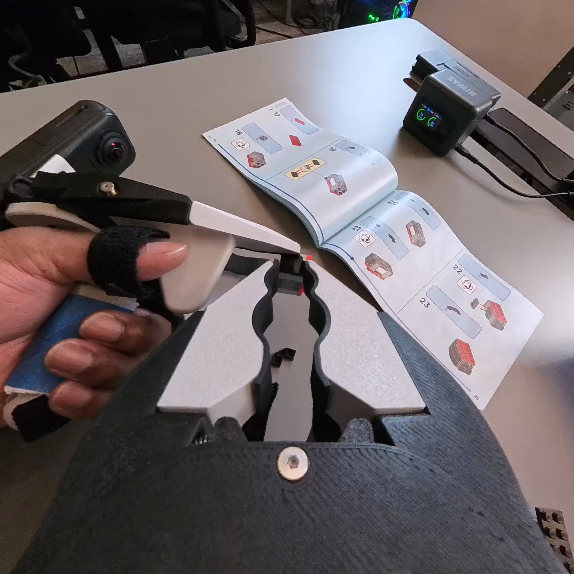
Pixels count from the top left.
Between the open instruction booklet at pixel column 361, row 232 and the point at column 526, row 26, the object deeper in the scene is the point at column 526, row 26.
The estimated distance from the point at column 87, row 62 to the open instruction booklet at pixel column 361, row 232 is 211.0 cm.
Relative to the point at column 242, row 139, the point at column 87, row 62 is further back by 118.8 cm.
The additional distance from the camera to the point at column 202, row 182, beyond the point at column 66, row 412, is 14.5 cm.
